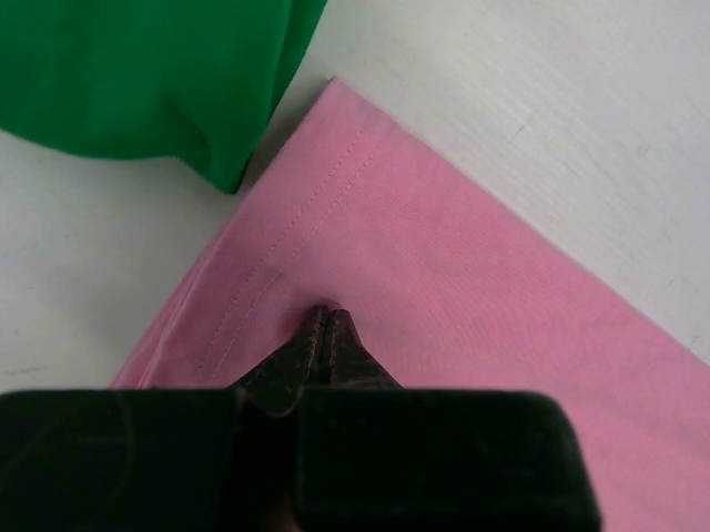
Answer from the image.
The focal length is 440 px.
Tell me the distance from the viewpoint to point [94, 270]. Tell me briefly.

The picture puts point [94, 270] at a depth of 14.1 cm.

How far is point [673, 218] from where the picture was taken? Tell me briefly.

Looking through the camera, point [673, 218] is about 16.6 cm away.

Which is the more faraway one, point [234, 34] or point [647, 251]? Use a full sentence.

In terms of distance to the camera, between point [234, 34] and point [647, 251] the larger belongs to point [647, 251].

